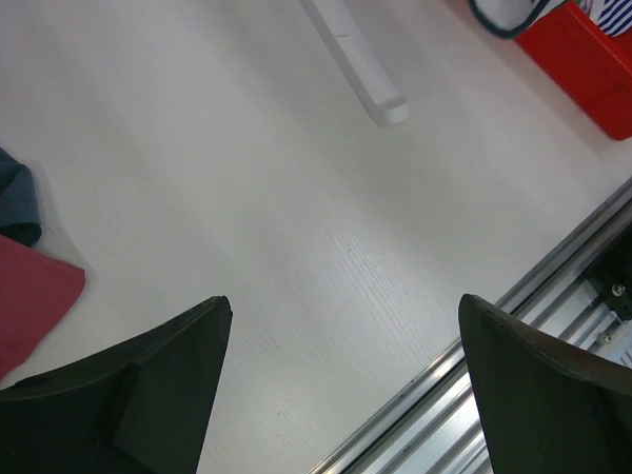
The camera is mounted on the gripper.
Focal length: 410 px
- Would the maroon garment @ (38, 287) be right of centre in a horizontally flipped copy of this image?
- Yes
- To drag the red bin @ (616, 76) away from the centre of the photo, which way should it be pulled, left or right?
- Right
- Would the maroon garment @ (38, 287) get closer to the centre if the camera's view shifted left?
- Yes
